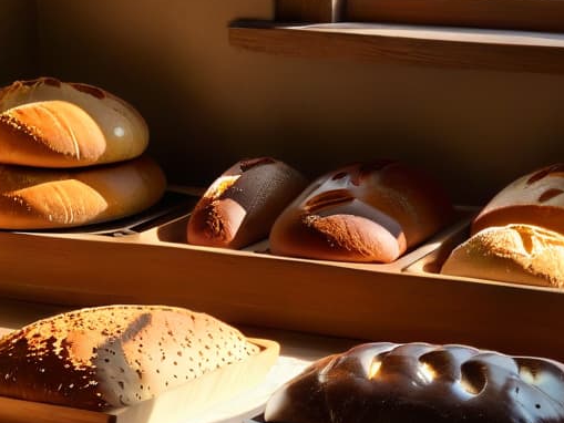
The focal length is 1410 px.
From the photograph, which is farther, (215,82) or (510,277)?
(215,82)

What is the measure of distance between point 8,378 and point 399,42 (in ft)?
2.89

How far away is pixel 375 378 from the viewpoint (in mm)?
1486

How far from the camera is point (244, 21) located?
2390mm

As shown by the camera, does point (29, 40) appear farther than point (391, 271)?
Yes

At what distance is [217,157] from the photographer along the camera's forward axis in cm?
249

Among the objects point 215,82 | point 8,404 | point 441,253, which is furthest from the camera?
point 215,82

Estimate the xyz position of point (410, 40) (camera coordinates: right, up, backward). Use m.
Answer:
(0.20, 0.27, -2.20)

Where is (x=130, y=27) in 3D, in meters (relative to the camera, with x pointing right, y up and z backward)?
(-0.27, 0.32, -2.52)

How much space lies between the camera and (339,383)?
148 cm

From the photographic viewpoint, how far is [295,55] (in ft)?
7.61

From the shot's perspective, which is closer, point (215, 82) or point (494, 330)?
point (494, 330)

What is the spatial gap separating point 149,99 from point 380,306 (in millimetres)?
769

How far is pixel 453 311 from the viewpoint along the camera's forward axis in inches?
74.2

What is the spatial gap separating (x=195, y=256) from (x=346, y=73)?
0.46m

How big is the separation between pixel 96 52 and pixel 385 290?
2.87 feet

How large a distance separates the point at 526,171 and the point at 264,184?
0.42m

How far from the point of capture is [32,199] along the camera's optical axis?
7.10 feet

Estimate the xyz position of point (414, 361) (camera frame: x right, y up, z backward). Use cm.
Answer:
(14, -16, -150)

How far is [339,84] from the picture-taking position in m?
2.35

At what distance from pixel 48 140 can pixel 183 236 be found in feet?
0.82

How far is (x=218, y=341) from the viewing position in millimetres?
1754

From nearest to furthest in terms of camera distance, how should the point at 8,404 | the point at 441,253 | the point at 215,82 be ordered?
the point at 8,404, the point at 441,253, the point at 215,82
